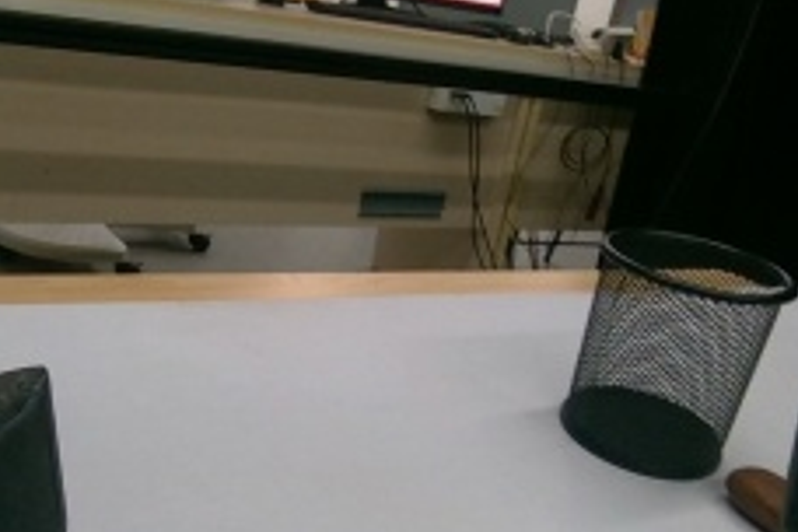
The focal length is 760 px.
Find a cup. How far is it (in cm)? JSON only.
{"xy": [670, 351], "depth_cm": 33.9}
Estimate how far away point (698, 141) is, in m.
1.359
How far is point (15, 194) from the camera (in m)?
1.384
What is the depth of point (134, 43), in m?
1.054
